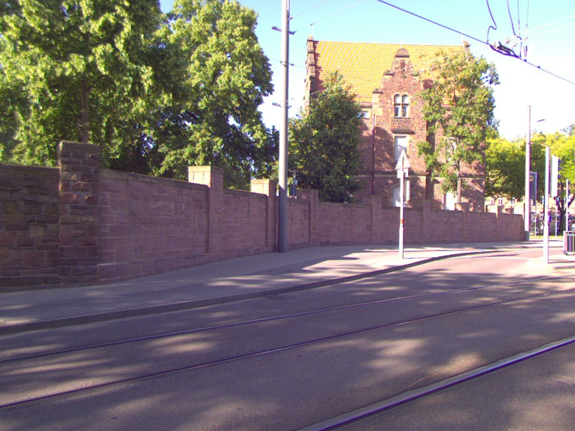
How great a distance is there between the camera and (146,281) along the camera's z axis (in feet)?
30.6

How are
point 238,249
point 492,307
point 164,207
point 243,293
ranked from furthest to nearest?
point 238,249
point 164,207
point 243,293
point 492,307

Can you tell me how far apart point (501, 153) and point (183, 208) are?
57.0m

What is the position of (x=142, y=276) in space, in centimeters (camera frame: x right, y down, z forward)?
(-324, 130, 994)

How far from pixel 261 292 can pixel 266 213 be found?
769 cm

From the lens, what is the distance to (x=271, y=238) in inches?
668

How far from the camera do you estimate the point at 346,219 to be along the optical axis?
2313 centimetres

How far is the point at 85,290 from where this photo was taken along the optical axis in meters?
8.09

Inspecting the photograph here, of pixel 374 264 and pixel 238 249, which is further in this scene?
pixel 238 249

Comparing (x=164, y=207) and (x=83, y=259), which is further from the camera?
(x=164, y=207)

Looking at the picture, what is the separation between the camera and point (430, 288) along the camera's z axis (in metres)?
10.1

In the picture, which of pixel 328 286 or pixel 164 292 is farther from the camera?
pixel 328 286

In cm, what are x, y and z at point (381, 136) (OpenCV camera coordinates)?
(917, -737, 4348)

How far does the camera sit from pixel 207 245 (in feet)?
42.3

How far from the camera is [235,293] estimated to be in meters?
8.63

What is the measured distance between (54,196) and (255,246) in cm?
790

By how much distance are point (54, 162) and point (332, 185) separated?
57.8 ft

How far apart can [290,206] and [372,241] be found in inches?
262

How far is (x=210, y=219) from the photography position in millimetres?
13013

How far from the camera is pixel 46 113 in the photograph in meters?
19.9

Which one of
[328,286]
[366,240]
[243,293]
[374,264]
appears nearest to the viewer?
[243,293]

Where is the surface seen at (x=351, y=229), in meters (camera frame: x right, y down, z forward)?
(3.34, 0.72, 23.42)

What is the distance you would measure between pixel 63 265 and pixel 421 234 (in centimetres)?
2260
